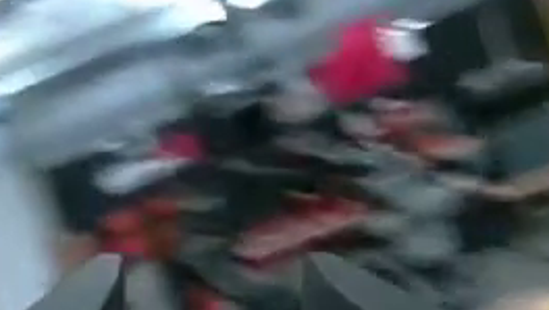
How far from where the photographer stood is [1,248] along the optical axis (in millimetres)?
4277

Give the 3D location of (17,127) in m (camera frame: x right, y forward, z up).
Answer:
(-1.700, 4.239, 0.181)

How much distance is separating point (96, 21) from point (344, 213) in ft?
7.867

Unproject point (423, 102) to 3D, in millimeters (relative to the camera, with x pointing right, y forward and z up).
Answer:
(478, 2377, 173)

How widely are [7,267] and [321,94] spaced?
2.864 metres

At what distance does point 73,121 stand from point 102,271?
4337mm

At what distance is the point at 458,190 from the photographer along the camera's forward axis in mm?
2297

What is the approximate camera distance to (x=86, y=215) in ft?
13.916

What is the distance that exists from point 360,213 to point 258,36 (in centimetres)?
222.1

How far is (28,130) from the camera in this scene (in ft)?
13.896

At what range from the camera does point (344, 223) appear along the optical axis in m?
2.303

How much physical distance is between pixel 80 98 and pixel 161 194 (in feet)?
6.020

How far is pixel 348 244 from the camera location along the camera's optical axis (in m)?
2.303

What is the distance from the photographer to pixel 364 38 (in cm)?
238.5

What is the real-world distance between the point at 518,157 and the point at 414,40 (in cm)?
215.8

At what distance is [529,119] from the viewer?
2.302 m

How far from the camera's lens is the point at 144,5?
4102 millimetres

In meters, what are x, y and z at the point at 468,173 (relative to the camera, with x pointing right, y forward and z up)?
(0.610, 2.327, -0.061)
